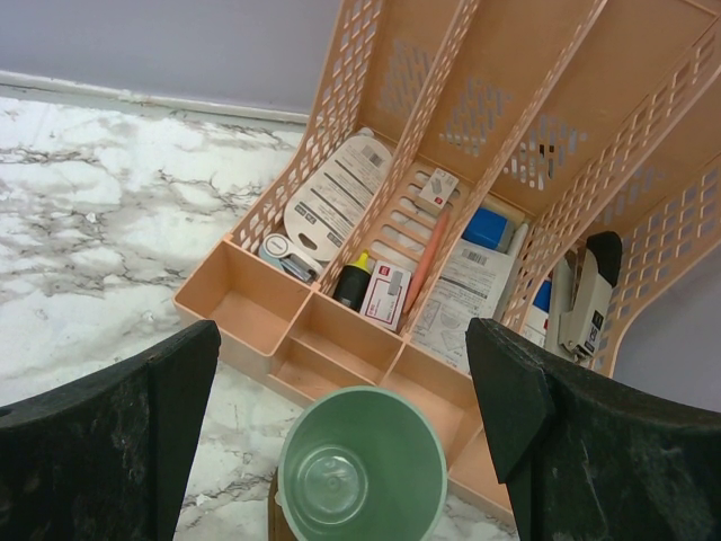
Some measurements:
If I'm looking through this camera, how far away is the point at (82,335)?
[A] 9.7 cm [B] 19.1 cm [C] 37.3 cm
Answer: C
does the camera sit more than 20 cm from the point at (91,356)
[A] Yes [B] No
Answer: A
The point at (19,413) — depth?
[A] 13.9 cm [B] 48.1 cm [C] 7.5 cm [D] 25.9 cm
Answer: C
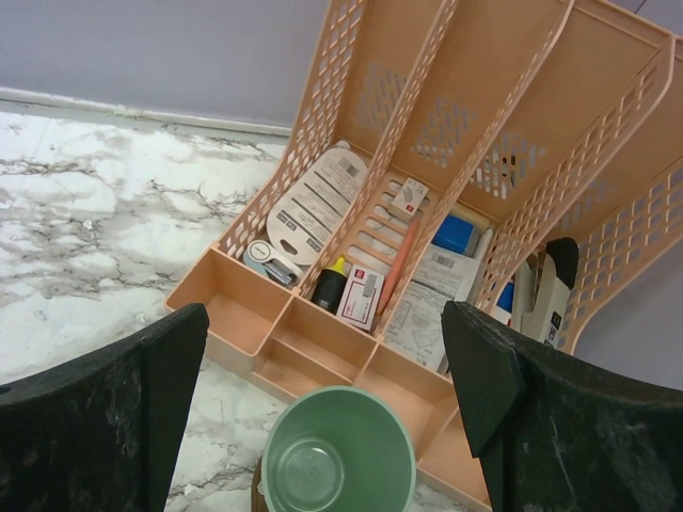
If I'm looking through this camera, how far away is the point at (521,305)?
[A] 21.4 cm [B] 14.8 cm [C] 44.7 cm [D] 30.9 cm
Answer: C
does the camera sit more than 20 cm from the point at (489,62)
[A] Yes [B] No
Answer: A
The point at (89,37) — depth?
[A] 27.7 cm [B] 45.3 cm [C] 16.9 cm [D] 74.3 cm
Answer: B
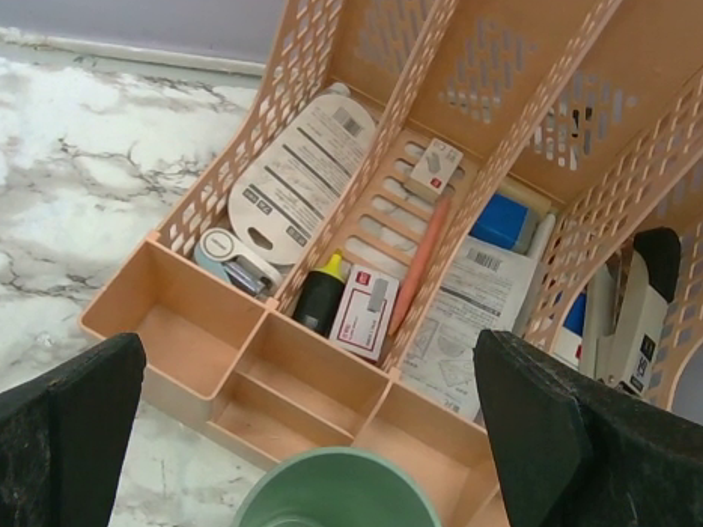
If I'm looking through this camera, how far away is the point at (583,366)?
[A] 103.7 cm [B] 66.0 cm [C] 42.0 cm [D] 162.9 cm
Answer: C
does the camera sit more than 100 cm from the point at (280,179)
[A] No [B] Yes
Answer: A
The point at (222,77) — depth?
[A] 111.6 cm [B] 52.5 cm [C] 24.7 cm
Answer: B
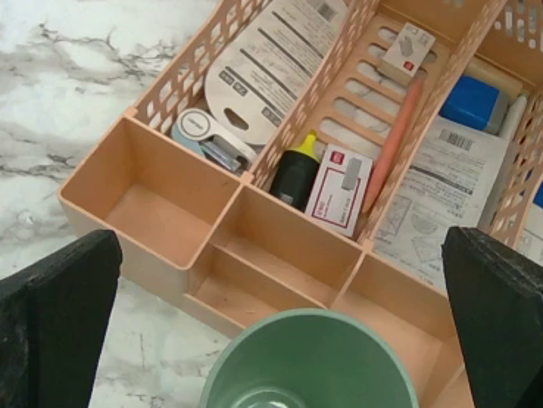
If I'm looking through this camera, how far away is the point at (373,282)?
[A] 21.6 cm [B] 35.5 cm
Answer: B
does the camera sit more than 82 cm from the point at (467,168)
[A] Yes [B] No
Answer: B
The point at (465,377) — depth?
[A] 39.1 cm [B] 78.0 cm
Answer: A
